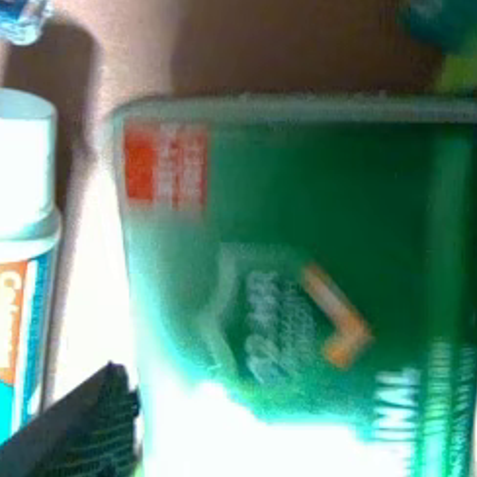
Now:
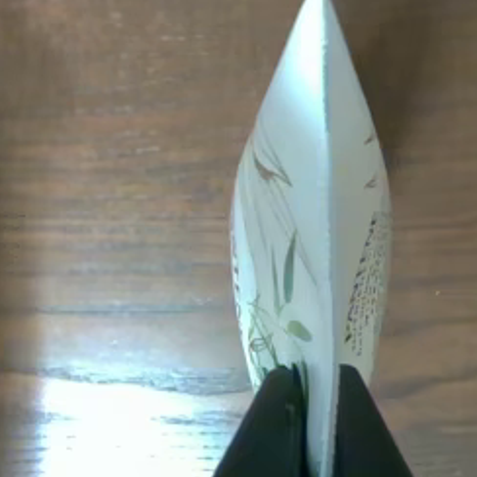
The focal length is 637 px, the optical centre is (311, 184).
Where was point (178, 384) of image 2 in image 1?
out of view
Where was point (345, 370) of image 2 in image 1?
on the gripper
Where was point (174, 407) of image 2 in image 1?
out of view
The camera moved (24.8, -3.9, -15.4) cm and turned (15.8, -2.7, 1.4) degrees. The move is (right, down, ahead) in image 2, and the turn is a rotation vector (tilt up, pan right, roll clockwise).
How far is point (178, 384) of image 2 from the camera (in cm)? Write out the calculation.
Same point in image 1: out of view, so can't triangulate
Depth by eye ≈ 27.2 cm
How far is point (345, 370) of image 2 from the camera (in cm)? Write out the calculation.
Same point in image 1: it moves with the camera, so can't triangulate
Depth by eye ≈ 8.9 cm
